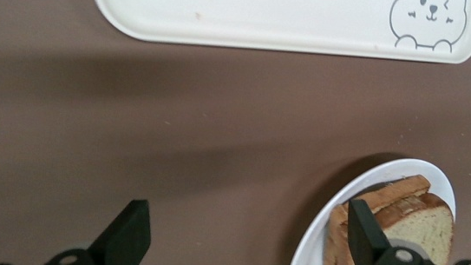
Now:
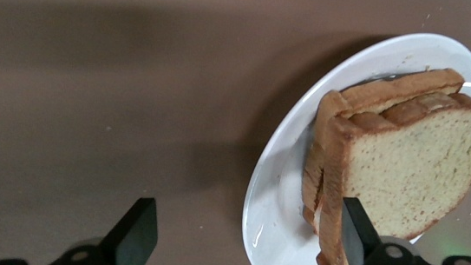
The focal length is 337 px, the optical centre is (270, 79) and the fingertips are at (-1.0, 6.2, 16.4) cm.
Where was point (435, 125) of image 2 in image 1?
[409, 222]
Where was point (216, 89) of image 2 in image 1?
[262, 208]
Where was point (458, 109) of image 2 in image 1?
[425, 209]
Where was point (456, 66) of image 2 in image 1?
[424, 174]
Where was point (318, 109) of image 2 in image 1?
[330, 217]
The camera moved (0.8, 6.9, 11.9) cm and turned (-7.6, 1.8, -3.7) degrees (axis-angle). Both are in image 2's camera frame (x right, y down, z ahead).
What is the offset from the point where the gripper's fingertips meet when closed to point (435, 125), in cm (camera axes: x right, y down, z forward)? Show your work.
In image 1: (409, 222)
Lens distortion: small
With the camera's turn undone = (409, 222) rotated by (7.6, -1.8, 3.7) degrees = (383, 178)
Parallax in y = 178 − 125 = 53 px
Pixels from centre = 178 − 79 = 99 px
Depth = (focal length × move down − pixels from centre × move ahead) ÷ parallax = (337 × 6.9 − 99 × 11.9) ÷ 53 = (2325.3 − 1178.1) ÷ 53 = 1147.2 ÷ 53 = 21.6 cm
Right of the camera = (x − centre x) × depth ÷ focal length = (435 − 270) × 21.6 ÷ 337 = 10.6 cm
Down from the camera = (y − centre y) × depth ÷ focal length = (125 − 79) × 21.6 ÷ 337 = 2.9 cm
From the fingertips = (right, down, depth) − fingertips = (10.6, 2.9, 21.6) − (-1.0, 6.2, 16.4) = (11.6, -3.3, 5.2) cm
Would closing now pinch that exact spot? no
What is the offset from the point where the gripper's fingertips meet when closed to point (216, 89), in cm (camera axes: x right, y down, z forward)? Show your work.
In image 1: (262, 208)
Lens distortion: small
With the camera's turn undone = (262, 208) rotated by (7.6, -1.8, 3.7) degrees = (245, 158)
Parallax in y = 158 − 89 = 69 px
Pixels from centre = 158 − 79 = 79 px
Depth = (focal length × move down − pixels from centre × move ahead) ÷ parallax = (337 × 6.9 − 79 × 11.9) ÷ 69 = (2325.3 − 940.1) ÷ 69 = 1385.2 ÷ 69 = 20.1 cm
Right of the camera = (x − centre x) × depth ÷ focal length = (216 − 270) × 20.1 ÷ 337 = -3.2 cm
Down from the camera = (y − centre y) × depth ÷ focal length = (89 − 79) × 20.1 ÷ 337 = 0.6 cm
From the fingertips = (right, down, depth) − fingertips = (-3.2, 0.6, 20.1) − (-1.0, 6.2, 16.4) = (-2.2, -5.6, 3.7) cm
Would closing now pinch that exact spot? no
